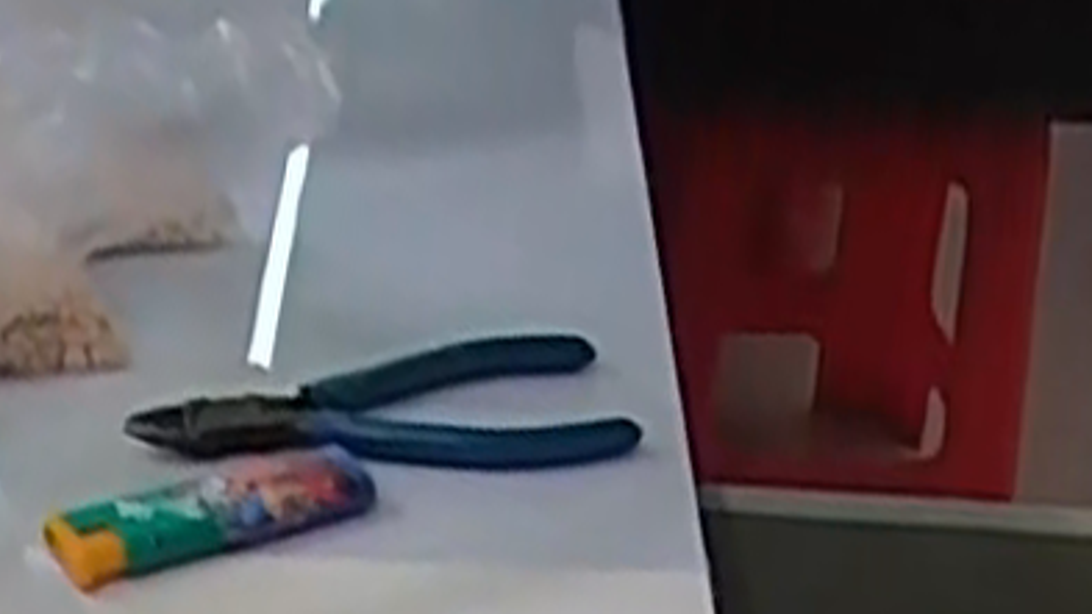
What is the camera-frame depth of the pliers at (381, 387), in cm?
53.8
